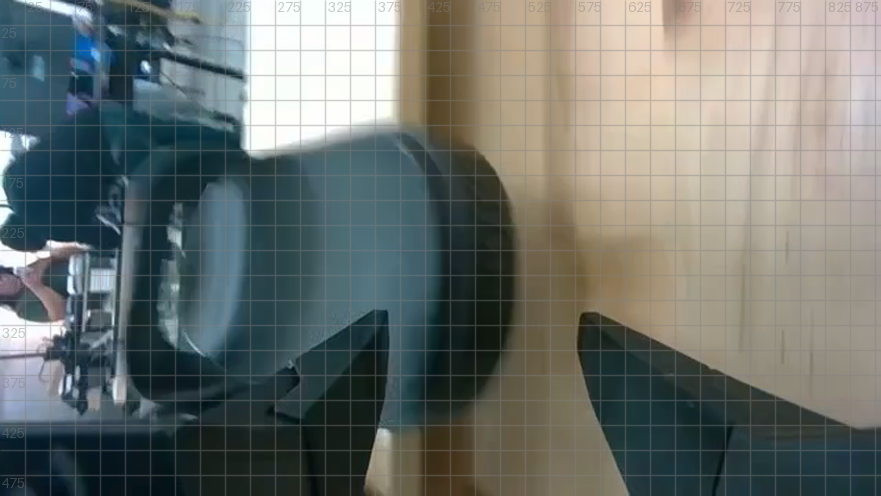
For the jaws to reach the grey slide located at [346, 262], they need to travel 3.9 centimetres to the left, 0.7 centimetres up and 2.8 centimetres forward.
